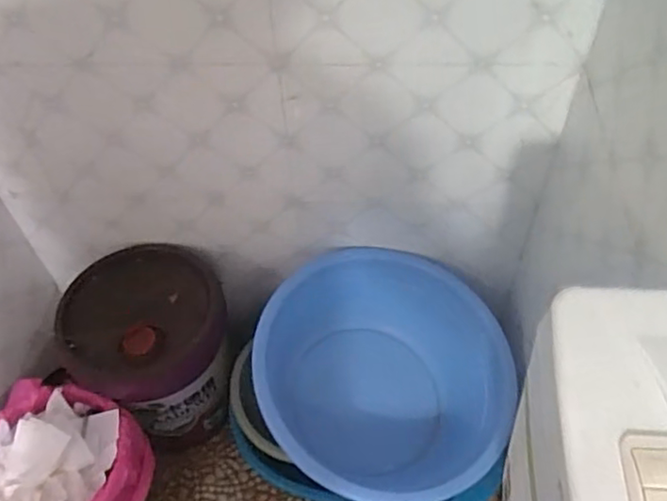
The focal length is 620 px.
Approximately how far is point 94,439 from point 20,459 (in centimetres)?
12.1

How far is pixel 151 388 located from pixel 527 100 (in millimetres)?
803

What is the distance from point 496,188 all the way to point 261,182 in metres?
0.419

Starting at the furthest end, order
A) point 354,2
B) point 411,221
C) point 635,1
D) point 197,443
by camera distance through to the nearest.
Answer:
point 197,443 → point 411,221 → point 354,2 → point 635,1

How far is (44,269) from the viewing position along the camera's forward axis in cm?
136.5

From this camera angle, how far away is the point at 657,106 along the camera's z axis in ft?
2.146

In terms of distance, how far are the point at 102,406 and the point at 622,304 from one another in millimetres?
937

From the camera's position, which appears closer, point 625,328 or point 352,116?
point 625,328

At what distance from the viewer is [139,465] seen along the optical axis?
43.57 inches

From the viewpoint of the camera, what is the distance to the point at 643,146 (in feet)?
2.225

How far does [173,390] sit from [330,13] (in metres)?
0.727

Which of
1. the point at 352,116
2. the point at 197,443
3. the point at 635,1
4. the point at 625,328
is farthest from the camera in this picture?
the point at 197,443

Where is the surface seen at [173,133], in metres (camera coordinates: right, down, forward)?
(-0.270, -0.198, 1.052)

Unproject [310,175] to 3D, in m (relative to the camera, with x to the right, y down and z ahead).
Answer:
(-0.041, -0.134, 1.113)

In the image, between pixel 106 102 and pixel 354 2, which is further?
pixel 106 102

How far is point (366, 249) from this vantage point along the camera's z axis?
1.234 m

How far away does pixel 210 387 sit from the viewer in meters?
1.264

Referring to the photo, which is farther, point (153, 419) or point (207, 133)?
point (153, 419)

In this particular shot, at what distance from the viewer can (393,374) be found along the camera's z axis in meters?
1.252

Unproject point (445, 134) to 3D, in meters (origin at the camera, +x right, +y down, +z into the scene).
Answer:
(0.181, -0.188, 1.009)

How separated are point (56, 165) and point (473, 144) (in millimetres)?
738

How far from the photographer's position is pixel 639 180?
0.688 meters

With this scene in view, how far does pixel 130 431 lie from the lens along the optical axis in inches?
43.89
